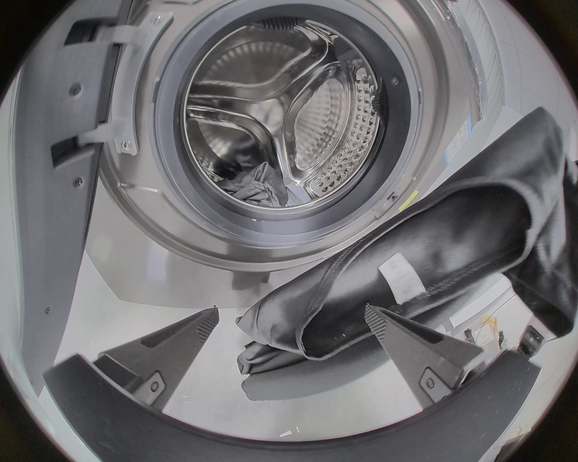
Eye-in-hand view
Depth comparison of pixel (309, 93) and pixel (391, 161): the farther is pixel (309, 93).
Comparing pixel (256, 243) and pixel (287, 224), the more distant object is pixel (287, 224).
Measured from the camera, the closer of pixel (203, 307) and pixel (315, 248) is pixel (315, 248).
Measured from the camera, pixel (147, 243) is 16.8 centimeters away.
From pixel (391, 161) to pixel (147, 243) it is 37.7 centimeters.
